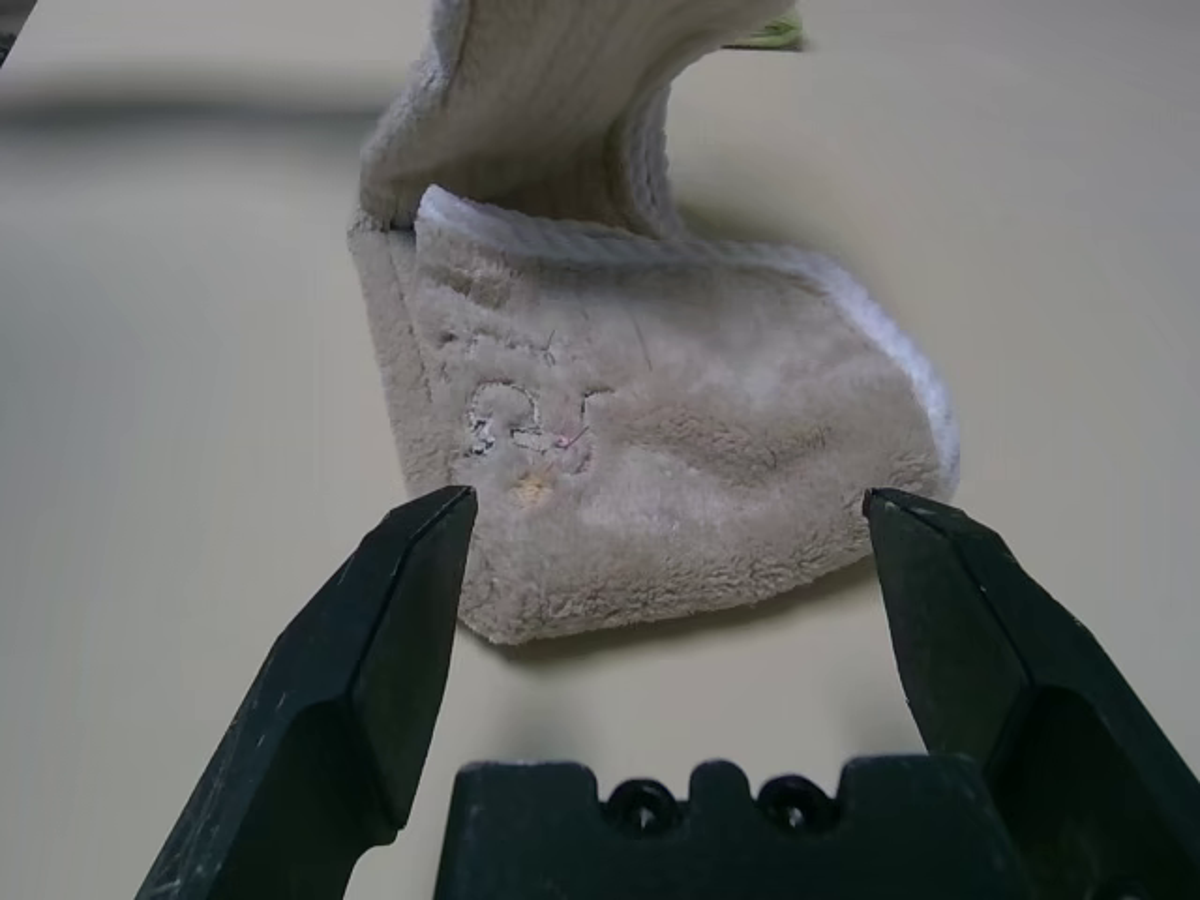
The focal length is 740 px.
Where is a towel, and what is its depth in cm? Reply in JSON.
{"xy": [668, 411], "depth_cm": 20.2}
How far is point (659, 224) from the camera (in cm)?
27.9
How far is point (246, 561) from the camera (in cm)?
16.6
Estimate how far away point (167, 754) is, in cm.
13.7
